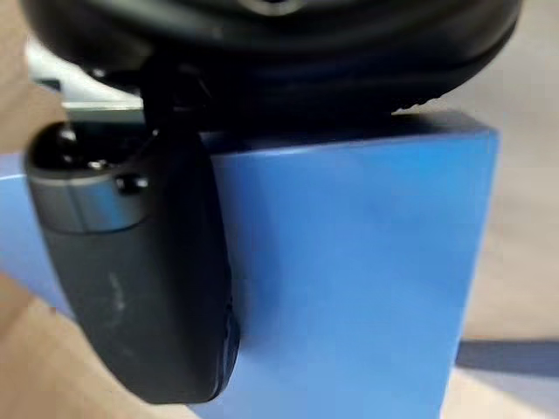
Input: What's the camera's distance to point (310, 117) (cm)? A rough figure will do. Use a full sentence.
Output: Along the camera's viewing axis, point (310, 117) is 6 centimetres out.
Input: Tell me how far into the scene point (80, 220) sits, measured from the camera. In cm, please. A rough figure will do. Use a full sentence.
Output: In this image, the depth of point (80, 220) is roughly 4 centimetres.
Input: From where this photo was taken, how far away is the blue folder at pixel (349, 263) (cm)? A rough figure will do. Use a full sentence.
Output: The camera's distance to the blue folder at pixel (349, 263) comes out to 7 centimetres.
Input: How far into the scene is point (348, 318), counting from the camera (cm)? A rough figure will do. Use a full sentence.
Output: From the lens, point (348, 318) is about 8 centimetres away.
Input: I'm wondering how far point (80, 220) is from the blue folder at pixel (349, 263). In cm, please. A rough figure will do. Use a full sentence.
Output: As the crow flies, the blue folder at pixel (349, 263) to point (80, 220) is 6 centimetres.
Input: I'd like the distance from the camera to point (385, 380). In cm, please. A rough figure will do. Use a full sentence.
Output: The estimated depth of point (385, 380) from the camera is 10 centimetres.
